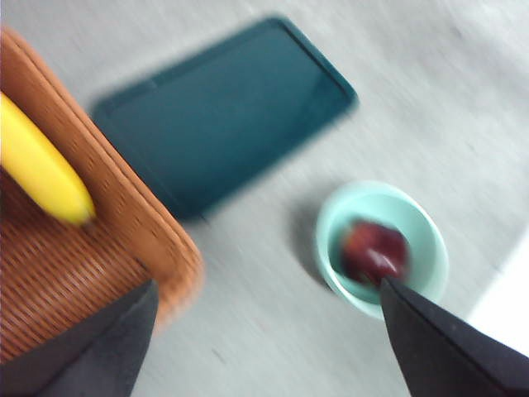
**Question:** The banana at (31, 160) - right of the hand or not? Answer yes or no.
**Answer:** No

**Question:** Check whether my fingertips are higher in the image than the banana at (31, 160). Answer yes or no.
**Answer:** No.

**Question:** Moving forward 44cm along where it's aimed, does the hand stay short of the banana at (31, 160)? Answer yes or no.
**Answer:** No

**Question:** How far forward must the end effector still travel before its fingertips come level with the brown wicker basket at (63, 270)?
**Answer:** Approximately 16cm.

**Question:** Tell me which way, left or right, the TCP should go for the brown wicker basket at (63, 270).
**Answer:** left

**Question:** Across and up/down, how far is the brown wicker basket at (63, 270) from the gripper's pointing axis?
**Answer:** Left 17cm, down 9cm.

